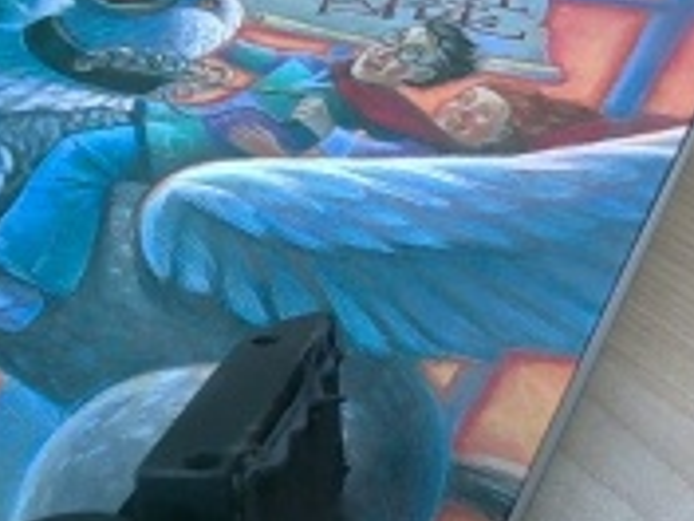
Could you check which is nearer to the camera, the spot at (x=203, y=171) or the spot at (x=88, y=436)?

spot at (x=88, y=436)

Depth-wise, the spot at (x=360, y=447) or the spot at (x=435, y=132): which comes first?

spot at (x=360, y=447)

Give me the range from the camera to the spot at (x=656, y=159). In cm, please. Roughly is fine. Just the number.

13

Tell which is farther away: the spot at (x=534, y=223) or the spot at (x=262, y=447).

spot at (x=534, y=223)

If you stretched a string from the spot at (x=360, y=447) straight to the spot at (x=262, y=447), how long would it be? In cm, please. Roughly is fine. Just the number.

4

